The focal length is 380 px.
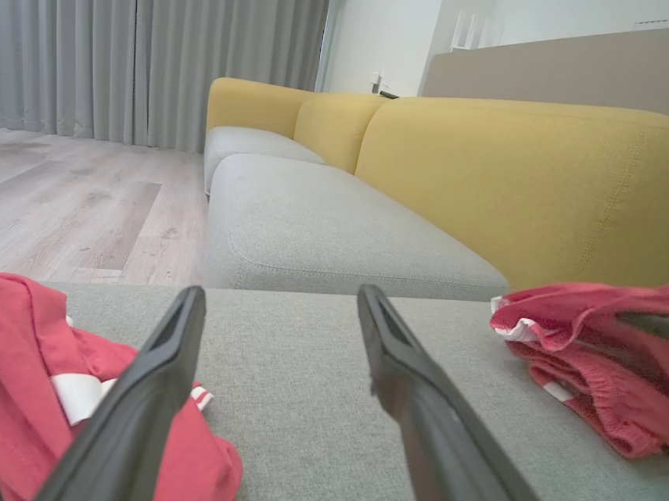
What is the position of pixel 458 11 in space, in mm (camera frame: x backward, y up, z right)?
(-1776, 1048, 538)

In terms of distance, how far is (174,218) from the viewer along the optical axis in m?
1.63

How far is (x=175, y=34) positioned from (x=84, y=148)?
1.19 m

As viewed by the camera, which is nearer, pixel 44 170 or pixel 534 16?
pixel 534 16

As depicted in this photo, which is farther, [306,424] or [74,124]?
[74,124]

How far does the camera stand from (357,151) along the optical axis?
5.635ft

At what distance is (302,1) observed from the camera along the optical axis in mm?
3205

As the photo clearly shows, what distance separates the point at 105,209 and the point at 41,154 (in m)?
1.19

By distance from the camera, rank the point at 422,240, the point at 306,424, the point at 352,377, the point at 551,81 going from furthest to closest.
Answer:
1. the point at 551,81
2. the point at 422,240
3. the point at 352,377
4. the point at 306,424

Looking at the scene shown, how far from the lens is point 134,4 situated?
110.38 inches

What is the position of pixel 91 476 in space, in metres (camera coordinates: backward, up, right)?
(-0.049, -0.033, -0.035)

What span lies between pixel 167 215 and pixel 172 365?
1.75 m

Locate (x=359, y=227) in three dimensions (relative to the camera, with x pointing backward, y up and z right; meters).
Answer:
(-0.758, 0.043, 0.047)

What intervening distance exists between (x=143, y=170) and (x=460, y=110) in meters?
1.99

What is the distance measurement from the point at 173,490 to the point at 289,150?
185.9 centimetres

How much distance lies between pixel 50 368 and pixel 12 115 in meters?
3.76

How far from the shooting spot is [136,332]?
284 millimetres

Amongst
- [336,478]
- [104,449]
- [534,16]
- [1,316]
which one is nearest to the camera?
[104,449]

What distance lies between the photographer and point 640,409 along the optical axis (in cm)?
28.4

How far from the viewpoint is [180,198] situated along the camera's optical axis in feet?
6.38

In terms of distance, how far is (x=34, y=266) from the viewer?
1.00m

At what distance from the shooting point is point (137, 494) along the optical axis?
0.179 ft

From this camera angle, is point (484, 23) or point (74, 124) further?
point (74, 124)
